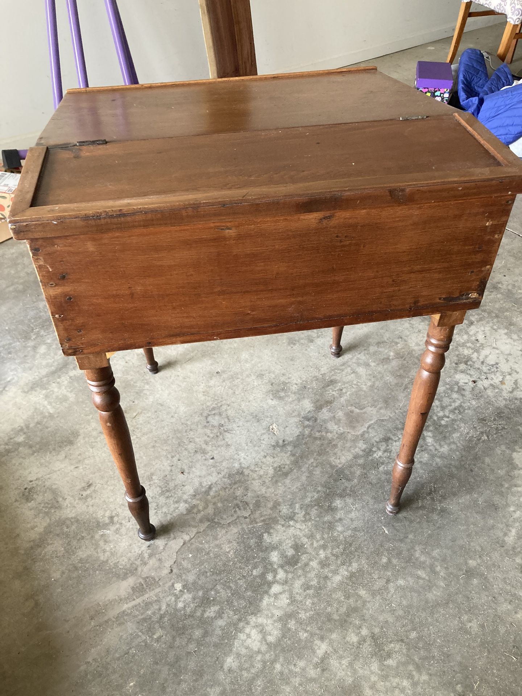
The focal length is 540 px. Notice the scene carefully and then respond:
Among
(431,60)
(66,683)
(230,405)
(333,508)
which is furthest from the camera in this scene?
(431,60)

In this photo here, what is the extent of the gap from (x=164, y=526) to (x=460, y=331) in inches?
50.7

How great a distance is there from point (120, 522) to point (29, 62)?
2562 millimetres

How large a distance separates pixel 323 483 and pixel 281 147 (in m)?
0.92

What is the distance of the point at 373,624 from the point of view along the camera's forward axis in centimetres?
124

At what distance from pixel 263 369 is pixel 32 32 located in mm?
2259

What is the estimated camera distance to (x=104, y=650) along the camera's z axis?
1215 mm

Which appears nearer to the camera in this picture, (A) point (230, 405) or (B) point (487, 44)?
(A) point (230, 405)

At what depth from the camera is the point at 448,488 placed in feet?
5.00

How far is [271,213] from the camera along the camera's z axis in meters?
0.89

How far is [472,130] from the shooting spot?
1.12 metres

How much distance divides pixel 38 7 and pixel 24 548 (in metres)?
2.66

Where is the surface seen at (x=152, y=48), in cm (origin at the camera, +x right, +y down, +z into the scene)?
(-63, -173, 313)

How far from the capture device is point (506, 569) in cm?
134

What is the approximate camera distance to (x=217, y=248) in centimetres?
92

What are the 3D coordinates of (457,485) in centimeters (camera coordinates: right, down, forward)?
(56, 39, 153)

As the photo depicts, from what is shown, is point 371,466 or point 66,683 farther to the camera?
point 371,466

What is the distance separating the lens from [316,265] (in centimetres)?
97

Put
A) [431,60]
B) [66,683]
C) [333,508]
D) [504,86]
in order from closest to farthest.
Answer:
[66,683] < [333,508] < [504,86] < [431,60]

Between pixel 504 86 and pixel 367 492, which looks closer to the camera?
pixel 367 492

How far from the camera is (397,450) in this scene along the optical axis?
5.36 feet

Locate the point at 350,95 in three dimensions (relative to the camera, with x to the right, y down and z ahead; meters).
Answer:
(0.23, -0.64, 1.37)

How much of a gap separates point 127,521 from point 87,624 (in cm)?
28
